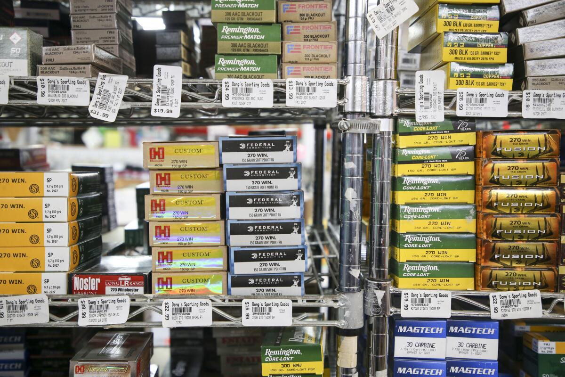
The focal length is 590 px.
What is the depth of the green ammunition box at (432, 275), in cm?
69.6
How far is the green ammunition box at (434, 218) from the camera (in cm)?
69.6
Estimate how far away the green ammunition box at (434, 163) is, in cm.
69.4
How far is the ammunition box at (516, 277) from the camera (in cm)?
68.9
